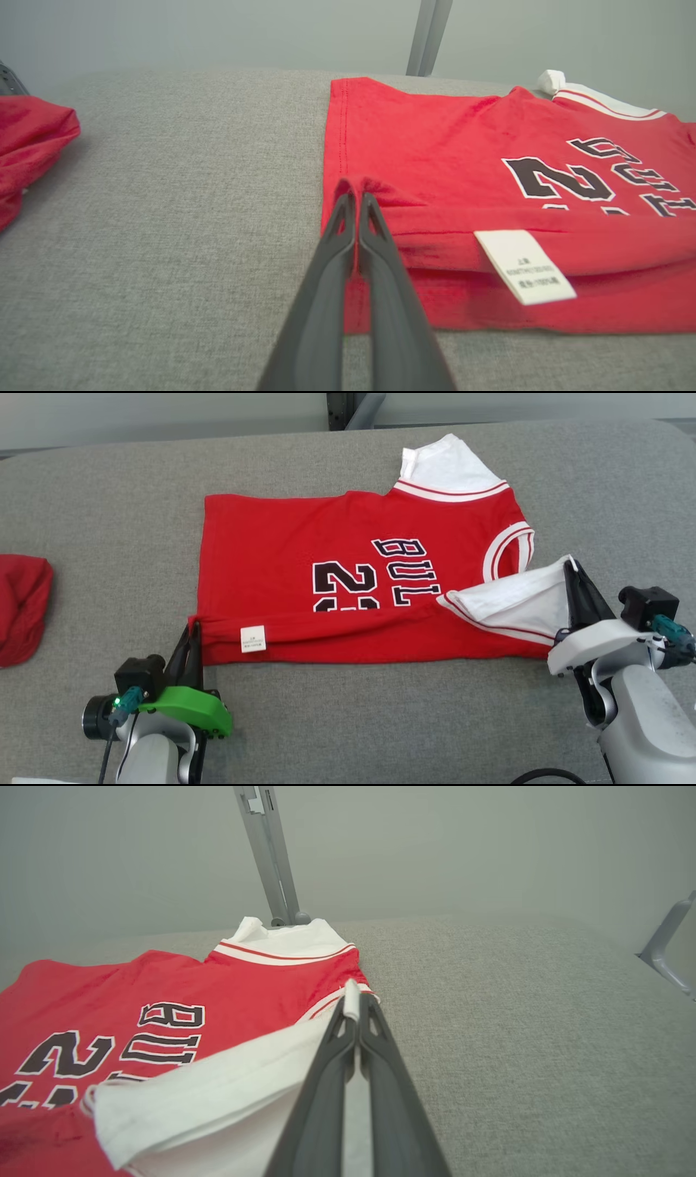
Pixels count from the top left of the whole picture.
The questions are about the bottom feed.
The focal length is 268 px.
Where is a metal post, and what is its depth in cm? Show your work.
Location: (269, 851)
Edge pixels: (254, 859), (286, 850)
Size in pixels = √((286 - 254)² + (859 - 850)²) = 33 px
True size ≈ 7.0 cm
Depth = focal length × true size / size in pixels = 268 × 7.0 / 33 = 56.8 cm
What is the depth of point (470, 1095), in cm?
16.5
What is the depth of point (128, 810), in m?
0.489
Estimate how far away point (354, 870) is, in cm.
56.3
